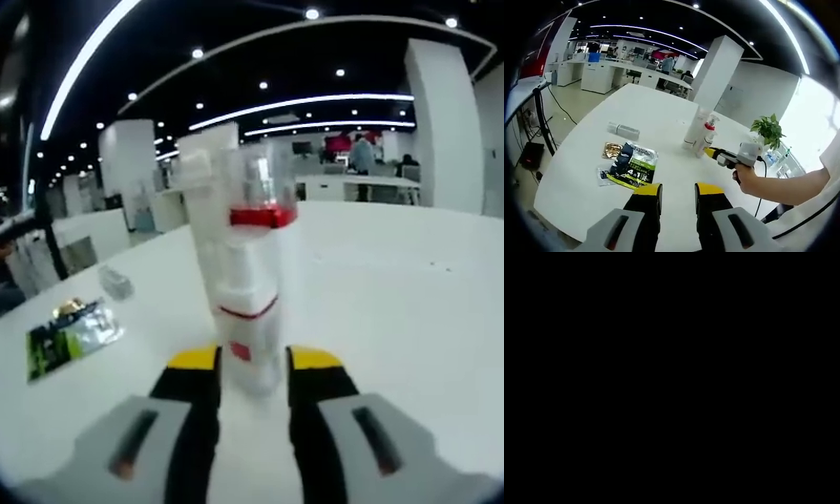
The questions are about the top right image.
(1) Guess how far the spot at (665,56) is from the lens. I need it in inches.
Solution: 161.0 inches
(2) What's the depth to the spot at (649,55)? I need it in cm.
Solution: 419.3 centimeters
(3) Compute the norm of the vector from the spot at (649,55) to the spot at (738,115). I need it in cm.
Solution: 461.8 centimeters
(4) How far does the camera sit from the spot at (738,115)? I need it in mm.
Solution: 2748 millimeters
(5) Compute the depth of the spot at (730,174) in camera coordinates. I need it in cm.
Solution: 41.3 centimeters
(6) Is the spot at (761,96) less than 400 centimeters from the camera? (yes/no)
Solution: yes
